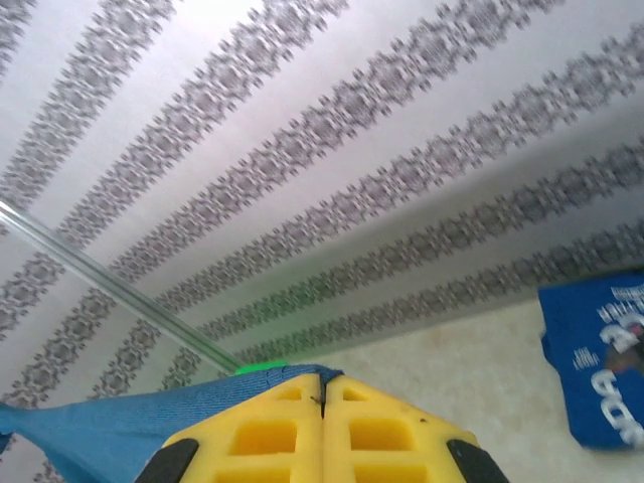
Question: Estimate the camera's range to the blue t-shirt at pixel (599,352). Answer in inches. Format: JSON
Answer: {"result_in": 19.7}

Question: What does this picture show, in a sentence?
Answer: It shows a yellow gripper holding blue cloth near a folded dark blue printed garment, in front of a patterned white and grey backdrop.

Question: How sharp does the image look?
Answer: It looks somewhat soft and slightly blurry.

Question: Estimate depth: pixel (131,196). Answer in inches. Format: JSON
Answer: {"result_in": 29.7}

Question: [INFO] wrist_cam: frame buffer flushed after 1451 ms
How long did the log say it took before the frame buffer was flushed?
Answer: It was flushed after 1451 ms.

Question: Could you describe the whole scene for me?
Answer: A yellow gripper is pinching a piece of blue fabric above a pale beige surface. A dark blue folded garment with white lettering lies to the right, and a bit of something bright green shows behind the held fabric. The background is covered in a white and grey ornamental striped pattern, with a metallic strip running diagonally on the left.

